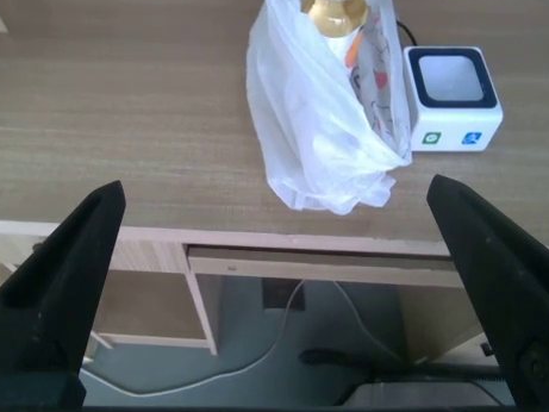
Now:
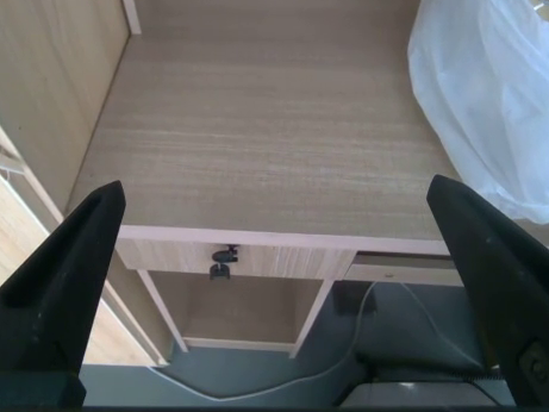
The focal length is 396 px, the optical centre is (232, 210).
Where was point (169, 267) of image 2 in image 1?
[15, 259]
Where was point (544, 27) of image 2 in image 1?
[300, 20]
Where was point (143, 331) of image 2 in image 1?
hidden
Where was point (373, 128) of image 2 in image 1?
[206, 122]
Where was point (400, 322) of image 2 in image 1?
[326, 318]
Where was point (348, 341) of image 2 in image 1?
[272, 337]
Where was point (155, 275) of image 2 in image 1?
hidden
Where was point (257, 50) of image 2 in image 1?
[117, 48]
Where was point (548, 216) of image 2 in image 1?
[342, 206]
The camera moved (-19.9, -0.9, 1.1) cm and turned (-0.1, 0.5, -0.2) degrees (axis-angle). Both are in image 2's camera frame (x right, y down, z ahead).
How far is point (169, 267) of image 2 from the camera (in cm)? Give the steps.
Match in image 1: (15, 259)
Lens distortion: small
Without the rotation = (15, 259) rotated by (0.1, -0.5, 0.2) degrees = (10, 258)
Shift in x = 10 - 169 = -159 px
Pixels from centre = 10 - 232 = -222 px
Depth = (focal length · move right - pixels from centre · move ahead) / shift = (396 · (-19.9) - (-222) · 1.1) / (-159) = (-7880.4 - (-244.2)) / (-159) = -7636.2 / (-159) = 48.0 cm
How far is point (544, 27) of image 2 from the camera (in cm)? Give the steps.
Match in image 1: (300, 20)
Lens distortion: too large to triangulate
Depth by eye ≈ 31.4 cm
